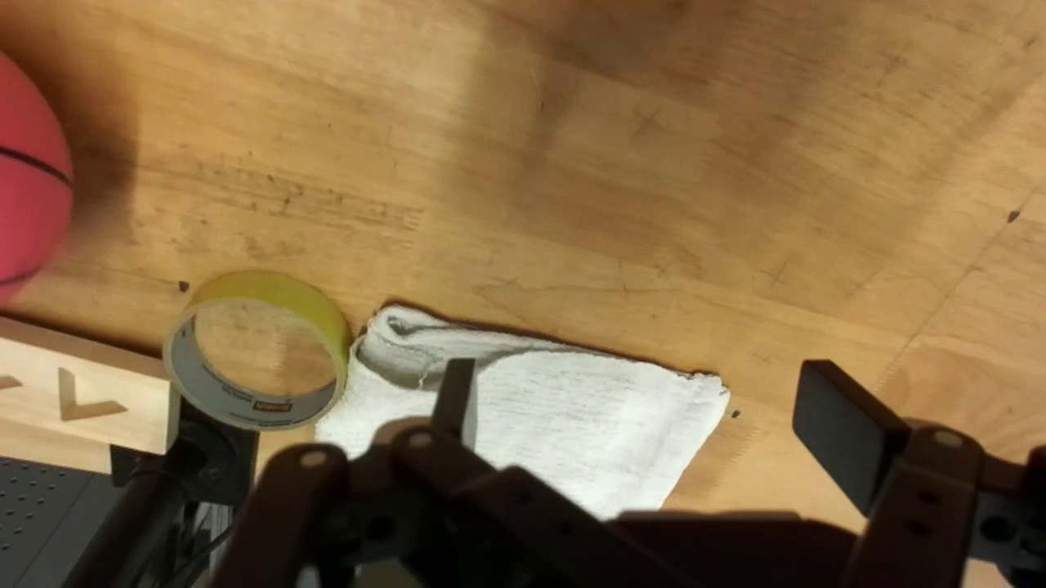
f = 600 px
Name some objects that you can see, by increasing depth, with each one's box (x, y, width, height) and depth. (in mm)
- red ball: [0, 54, 73, 251]; 207 mm
- light wooden board: [0, 0, 1046, 527]; 269 mm
- light wooden board: [0, 318, 180, 135]; 290 mm
- yellow tape roll: [163, 271, 188, 159]; 309 mm
- light wooden board: [0, 419, 111, 55]; 338 mm
- white cloth: [316, 306, 413, 213]; 338 mm

